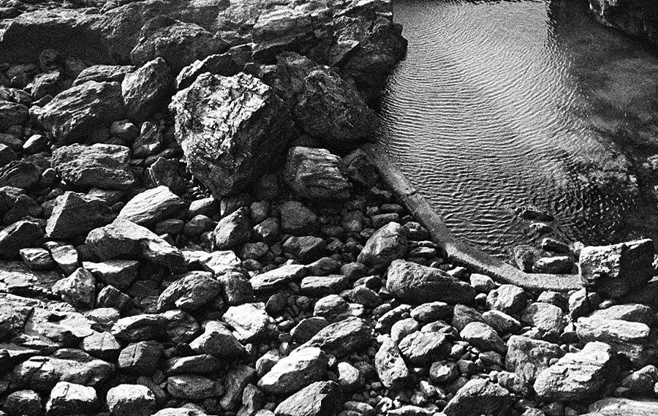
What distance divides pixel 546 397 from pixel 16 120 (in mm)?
17886

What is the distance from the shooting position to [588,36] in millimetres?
34256

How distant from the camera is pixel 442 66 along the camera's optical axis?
32.5 m

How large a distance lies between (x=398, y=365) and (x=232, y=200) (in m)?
7.40

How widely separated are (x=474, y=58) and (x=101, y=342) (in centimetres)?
1648

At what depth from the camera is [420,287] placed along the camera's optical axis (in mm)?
23370

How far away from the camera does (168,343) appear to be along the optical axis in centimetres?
2279

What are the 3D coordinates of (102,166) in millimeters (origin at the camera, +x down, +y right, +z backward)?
(-1171, -6258, -27641)

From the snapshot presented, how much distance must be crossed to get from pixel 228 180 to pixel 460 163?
674 cm

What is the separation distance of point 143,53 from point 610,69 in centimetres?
1537

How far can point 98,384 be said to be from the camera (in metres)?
21.7

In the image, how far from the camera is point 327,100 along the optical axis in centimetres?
2865

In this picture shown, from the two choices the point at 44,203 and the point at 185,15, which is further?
the point at 185,15

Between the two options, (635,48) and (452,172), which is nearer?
(452,172)

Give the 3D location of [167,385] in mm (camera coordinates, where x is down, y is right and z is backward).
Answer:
(3849, -3480, -21714)

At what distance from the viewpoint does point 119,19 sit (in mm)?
32066

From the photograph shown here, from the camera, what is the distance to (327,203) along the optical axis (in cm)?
2650

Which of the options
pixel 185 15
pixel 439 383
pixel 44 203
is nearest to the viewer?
pixel 439 383

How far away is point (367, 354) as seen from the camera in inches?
882

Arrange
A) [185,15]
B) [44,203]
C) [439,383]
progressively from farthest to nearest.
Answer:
[185,15]
[44,203]
[439,383]

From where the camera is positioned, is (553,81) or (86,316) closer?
(86,316)

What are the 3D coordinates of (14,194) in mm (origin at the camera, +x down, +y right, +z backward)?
(-390, -8439, -26961)

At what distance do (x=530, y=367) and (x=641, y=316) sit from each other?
10.8 ft
